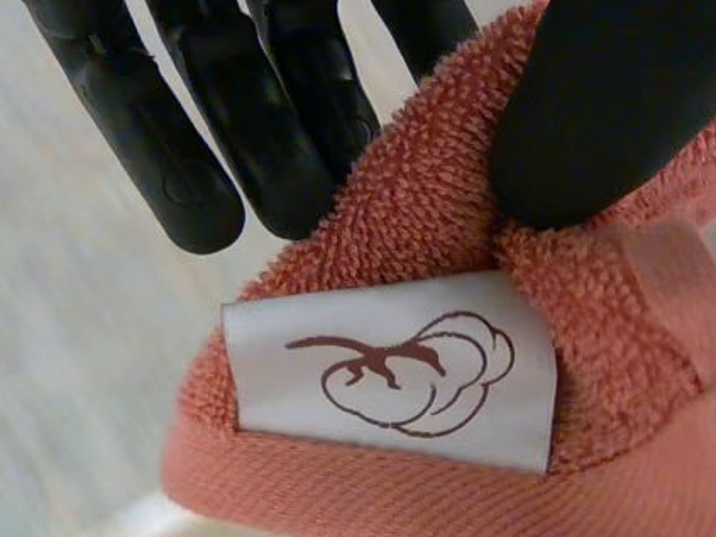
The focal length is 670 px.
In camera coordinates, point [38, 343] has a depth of 48.6cm.
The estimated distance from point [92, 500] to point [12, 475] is 6.0cm.
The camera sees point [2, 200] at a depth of 46.1cm.
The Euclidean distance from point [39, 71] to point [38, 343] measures 19.2cm.
